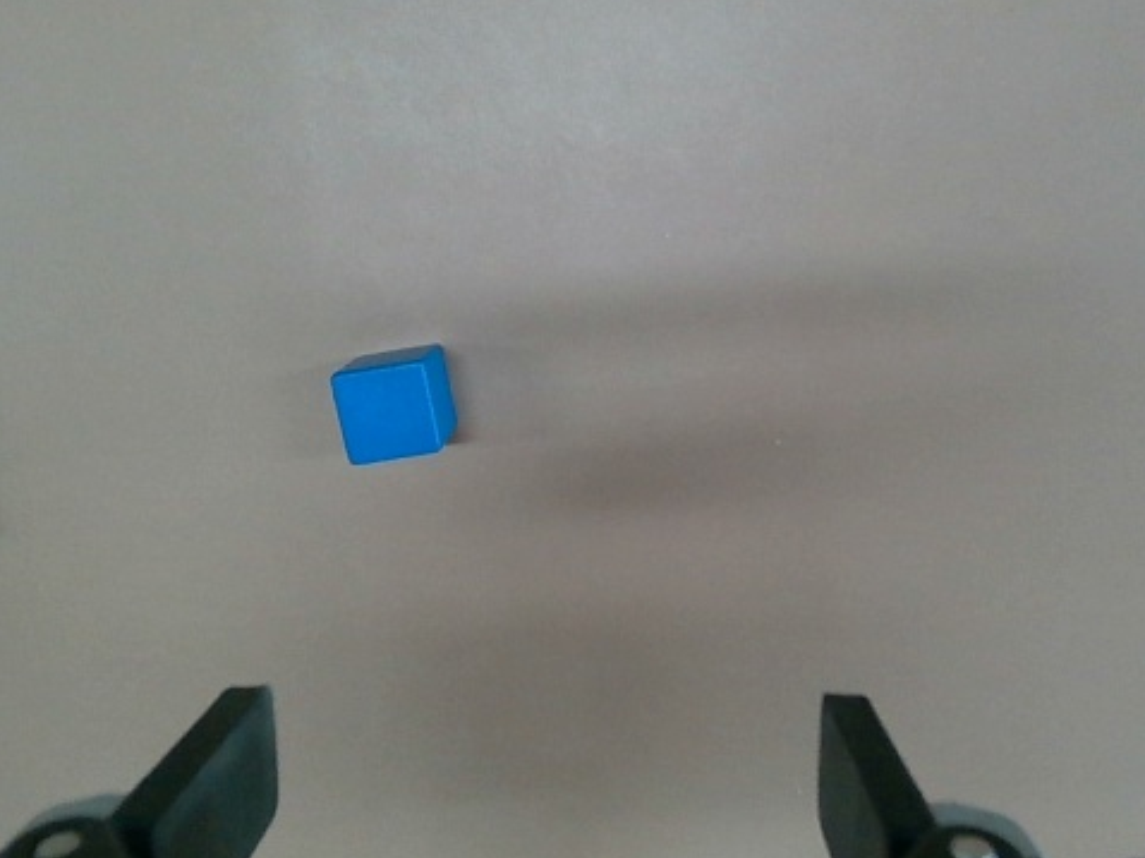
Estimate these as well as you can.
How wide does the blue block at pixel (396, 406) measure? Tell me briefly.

roughly 6.0cm

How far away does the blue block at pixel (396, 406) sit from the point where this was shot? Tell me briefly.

47.5cm from the camera.

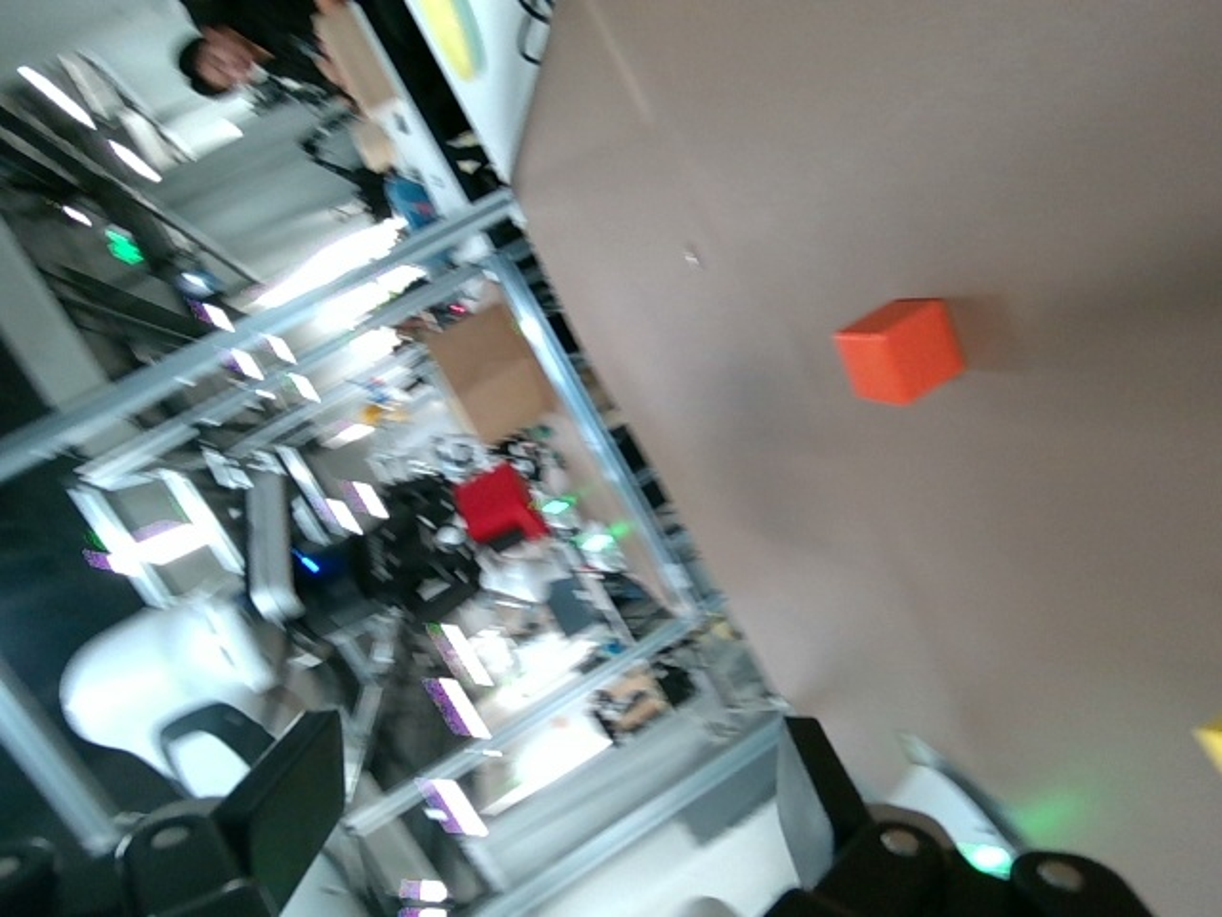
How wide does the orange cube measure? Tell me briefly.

roughly 6.6cm

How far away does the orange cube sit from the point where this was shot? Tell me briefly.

43.9cm from the camera.

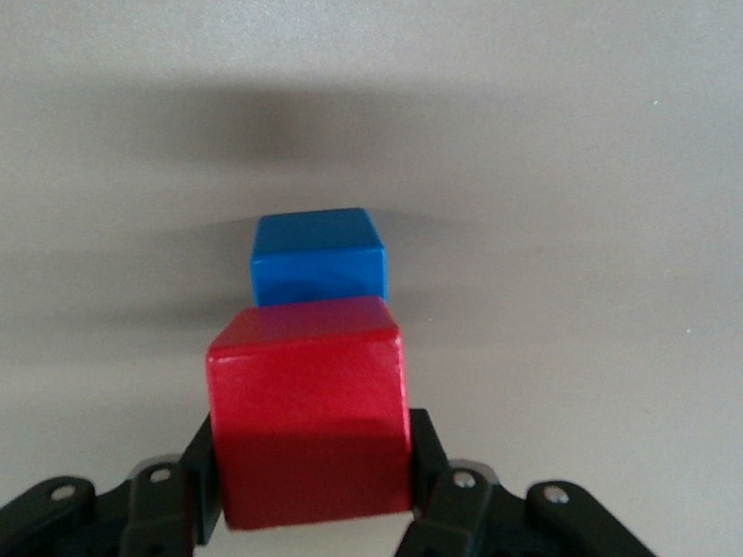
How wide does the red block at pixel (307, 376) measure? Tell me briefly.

roughly 5.0cm

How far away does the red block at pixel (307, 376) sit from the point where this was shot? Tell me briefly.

12.6cm from the camera.

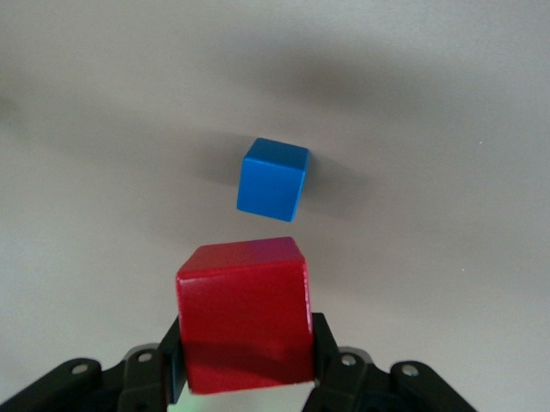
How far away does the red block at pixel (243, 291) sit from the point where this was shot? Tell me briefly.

12.9cm from the camera.

